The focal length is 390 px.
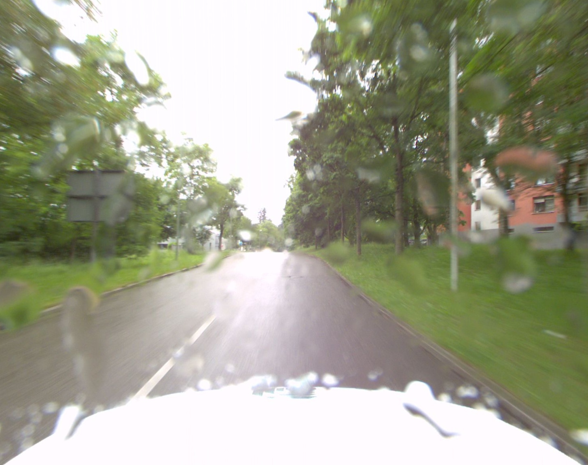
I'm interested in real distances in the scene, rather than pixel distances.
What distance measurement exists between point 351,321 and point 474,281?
437cm

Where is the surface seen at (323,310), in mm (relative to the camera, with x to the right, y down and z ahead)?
(598, 1634, 8302)

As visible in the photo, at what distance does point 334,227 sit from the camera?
47.9m

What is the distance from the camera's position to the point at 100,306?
8811 millimetres

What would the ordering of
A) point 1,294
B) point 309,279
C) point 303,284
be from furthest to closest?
1. point 309,279
2. point 303,284
3. point 1,294

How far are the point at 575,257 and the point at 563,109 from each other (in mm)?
11130

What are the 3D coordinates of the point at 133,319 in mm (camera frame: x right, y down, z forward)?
(-3023, 1620, 7213)

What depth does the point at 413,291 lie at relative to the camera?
32.7 ft

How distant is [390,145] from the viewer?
1562 cm

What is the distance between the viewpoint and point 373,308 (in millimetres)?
8534

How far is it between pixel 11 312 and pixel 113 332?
283 cm

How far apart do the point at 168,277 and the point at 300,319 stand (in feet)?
33.9

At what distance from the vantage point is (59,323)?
7.02 metres

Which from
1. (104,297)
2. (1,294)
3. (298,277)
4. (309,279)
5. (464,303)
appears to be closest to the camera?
(464,303)

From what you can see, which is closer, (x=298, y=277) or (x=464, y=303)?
(x=464, y=303)

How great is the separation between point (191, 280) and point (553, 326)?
11.7 meters

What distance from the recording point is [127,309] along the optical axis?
8468 millimetres

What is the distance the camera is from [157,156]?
2383cm

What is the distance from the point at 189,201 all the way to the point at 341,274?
27428mm

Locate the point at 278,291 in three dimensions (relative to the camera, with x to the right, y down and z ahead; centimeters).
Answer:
(-48, 170, 1138)

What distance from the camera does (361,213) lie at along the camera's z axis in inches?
1103

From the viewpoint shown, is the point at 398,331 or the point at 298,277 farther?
the point at 298,277

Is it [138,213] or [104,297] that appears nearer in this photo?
[104,297]
